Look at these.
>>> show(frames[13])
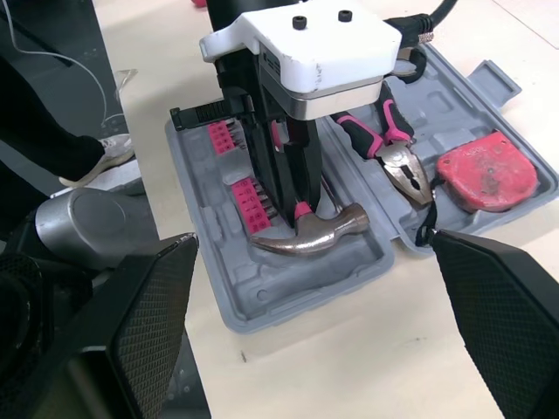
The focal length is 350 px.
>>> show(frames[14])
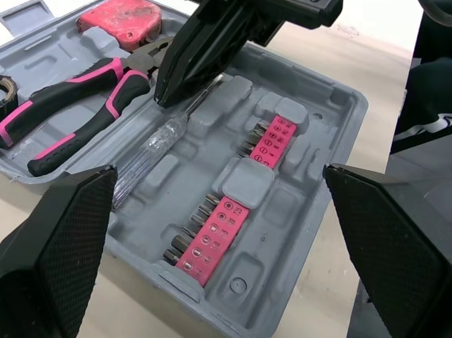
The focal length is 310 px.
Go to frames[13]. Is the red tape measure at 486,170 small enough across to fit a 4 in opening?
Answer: Yep.
